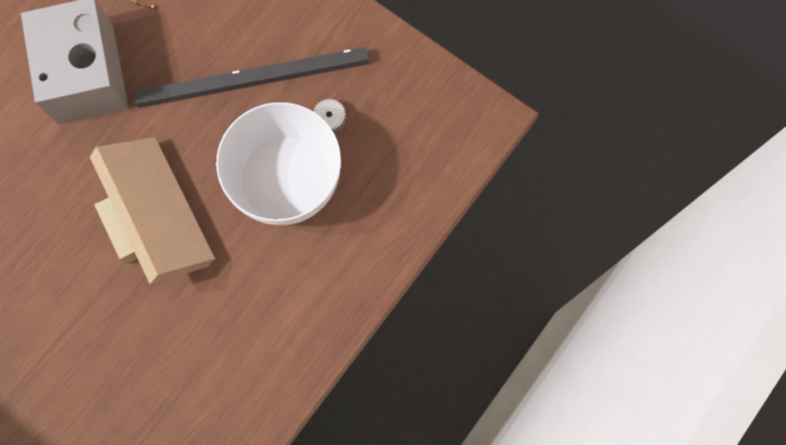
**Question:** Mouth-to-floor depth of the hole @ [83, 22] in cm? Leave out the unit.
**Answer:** 0.4

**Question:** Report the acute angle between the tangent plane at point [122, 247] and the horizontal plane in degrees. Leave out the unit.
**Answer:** 0

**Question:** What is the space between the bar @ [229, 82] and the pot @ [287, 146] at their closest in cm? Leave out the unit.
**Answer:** 6.2

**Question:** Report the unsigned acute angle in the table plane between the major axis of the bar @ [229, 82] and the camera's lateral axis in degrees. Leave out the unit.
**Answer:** 12

